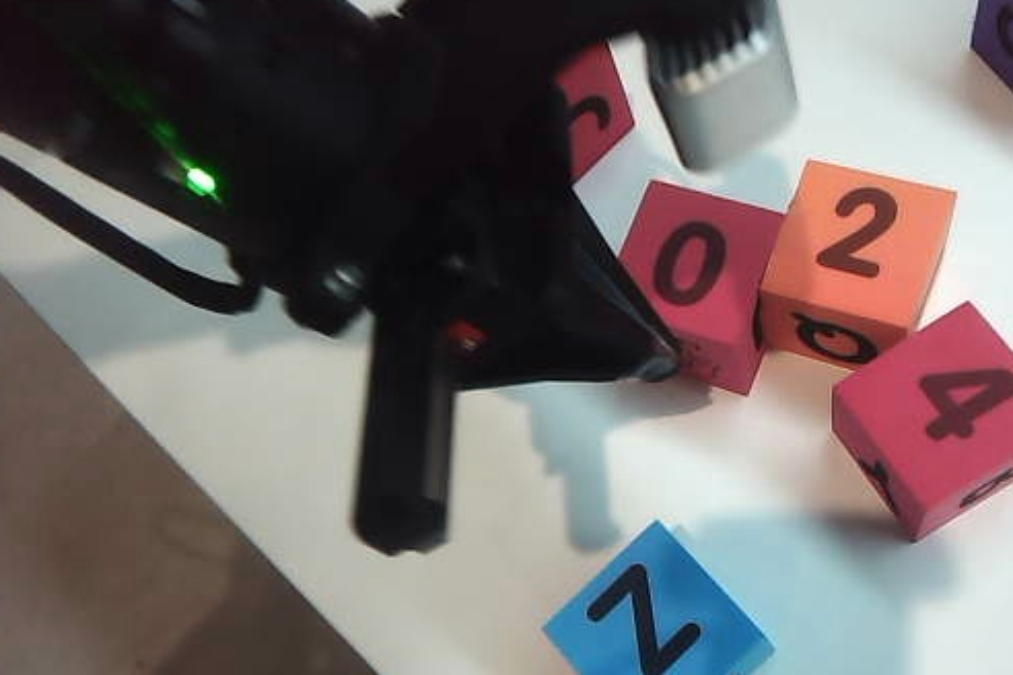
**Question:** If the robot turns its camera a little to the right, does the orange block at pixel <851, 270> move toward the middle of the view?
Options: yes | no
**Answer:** yes

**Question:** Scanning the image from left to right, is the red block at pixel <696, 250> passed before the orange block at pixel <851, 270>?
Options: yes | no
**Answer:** yes

